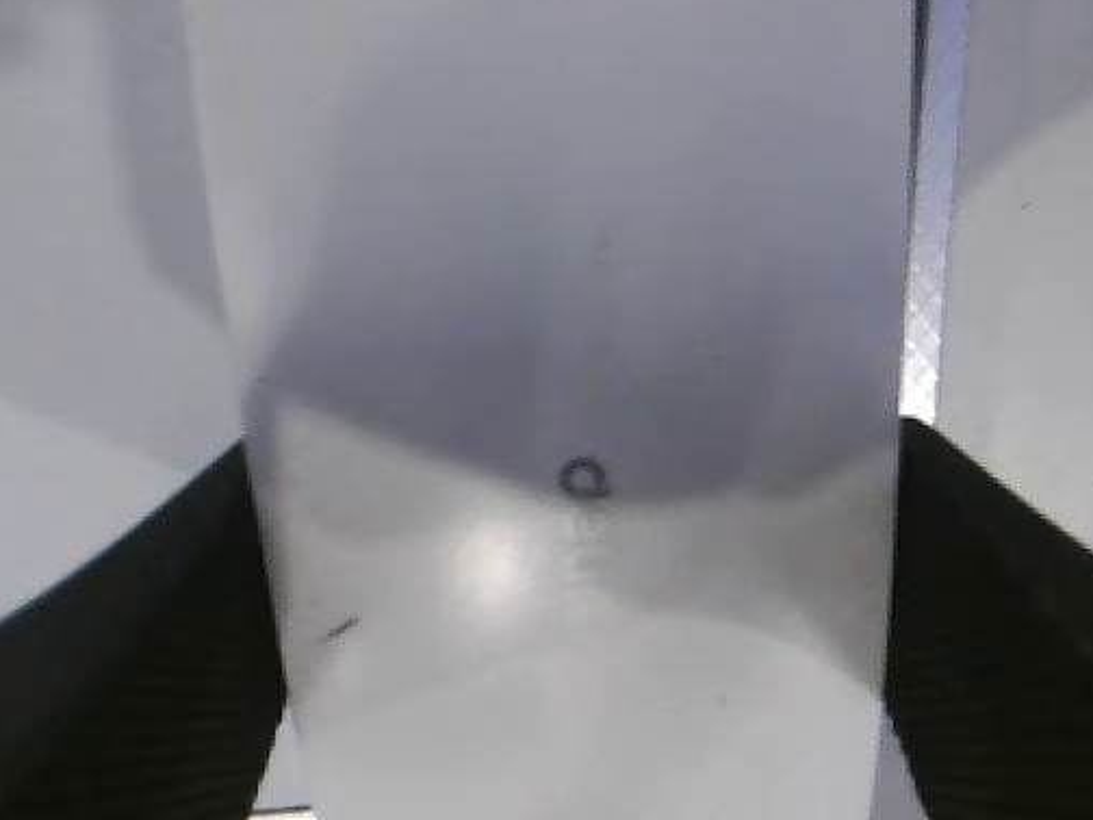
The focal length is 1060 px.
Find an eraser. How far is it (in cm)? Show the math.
Location: (545, 170)
Edges: (226, 305), (901, 305)
Span in pixels = 901 - 226 = 675 px
Real span ≈ 5.9 cm
Distance = focal length · real span / span in pixels = 1060 · 5.9 / 675 = 9.3 cm
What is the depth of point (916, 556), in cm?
10.3
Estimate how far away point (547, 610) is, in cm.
10.1
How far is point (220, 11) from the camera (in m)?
0.085
